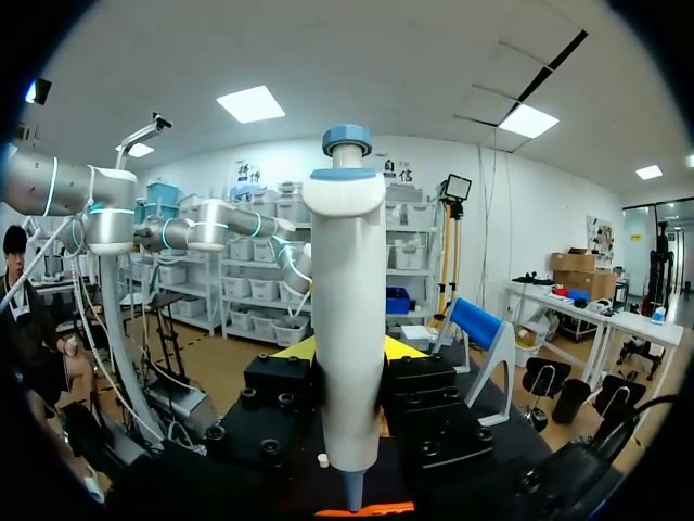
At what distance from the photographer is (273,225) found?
962 mm

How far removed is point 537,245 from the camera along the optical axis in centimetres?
252.6

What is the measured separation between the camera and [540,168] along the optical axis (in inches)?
97.58

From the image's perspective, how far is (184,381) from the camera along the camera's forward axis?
1241 millimetres

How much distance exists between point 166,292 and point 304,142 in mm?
2997

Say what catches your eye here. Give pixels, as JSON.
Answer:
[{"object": "white plastic pipette", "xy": [349, 271]}]

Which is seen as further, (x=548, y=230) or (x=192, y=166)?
(x=192, y=166)

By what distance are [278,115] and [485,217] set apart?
2.803 m

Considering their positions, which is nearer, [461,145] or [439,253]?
[439,253]

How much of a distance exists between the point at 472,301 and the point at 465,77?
2535mm

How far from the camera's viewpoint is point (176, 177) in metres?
2.932

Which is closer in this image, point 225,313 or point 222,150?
point 225,313

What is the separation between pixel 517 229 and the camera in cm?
255.1

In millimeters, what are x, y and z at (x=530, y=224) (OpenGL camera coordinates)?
(2570, 425, -2528)

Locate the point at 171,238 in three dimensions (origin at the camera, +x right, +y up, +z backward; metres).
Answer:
(-0.659, 0.057, -0.648)

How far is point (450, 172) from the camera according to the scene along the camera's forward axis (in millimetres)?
2607

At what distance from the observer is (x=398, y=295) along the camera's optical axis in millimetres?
2407

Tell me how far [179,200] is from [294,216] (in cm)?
242.8
